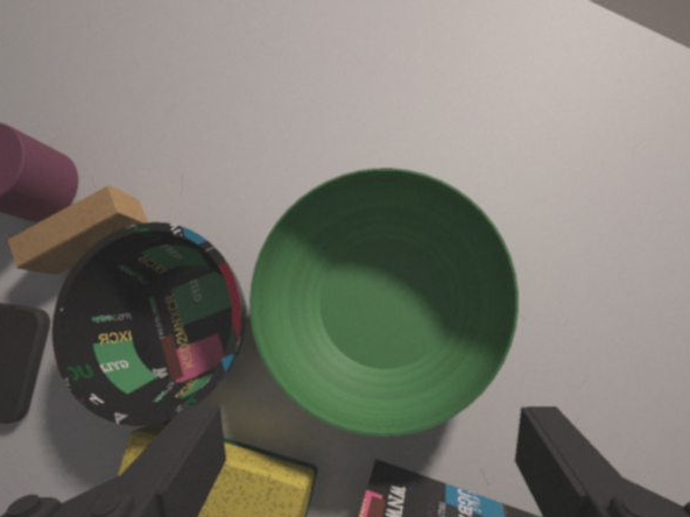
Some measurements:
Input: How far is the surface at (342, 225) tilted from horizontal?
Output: around 45 degrees
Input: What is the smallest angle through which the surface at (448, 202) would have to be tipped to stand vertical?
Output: around 21 degrees
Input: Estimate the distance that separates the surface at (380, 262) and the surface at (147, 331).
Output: around 0.15 metres
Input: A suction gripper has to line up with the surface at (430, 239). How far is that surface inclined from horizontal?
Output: around 40 degrees
